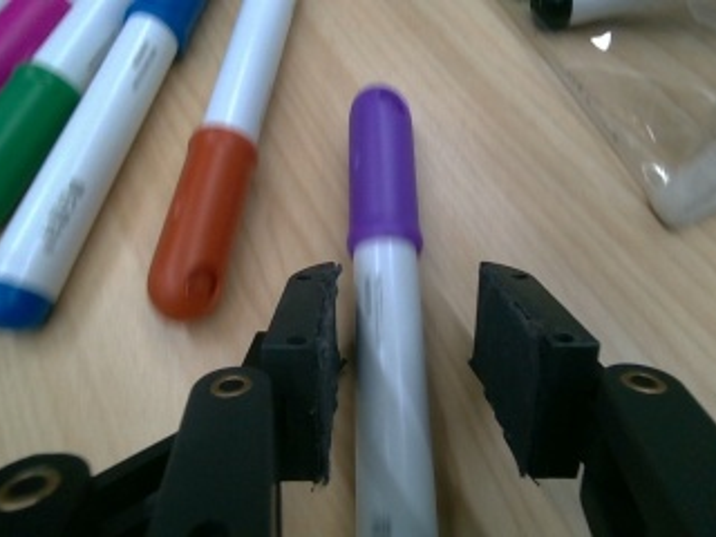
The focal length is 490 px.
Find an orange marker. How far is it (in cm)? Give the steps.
Location: (191, 258)
Opposite edges: (189, 147), (254, 165)
Size in the image = sqrt((254 - 189)**2 + (165 - 147)**2) = 67 px
True size ~ 1.6 cm
Distance = focal length * true size / size in the image = 490 * 1.6 / 67 = 11.7 cm
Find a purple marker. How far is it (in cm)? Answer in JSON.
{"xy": [16, 32], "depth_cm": 13.2}
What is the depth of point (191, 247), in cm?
10.9
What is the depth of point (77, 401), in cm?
10.8
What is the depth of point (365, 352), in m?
0.090
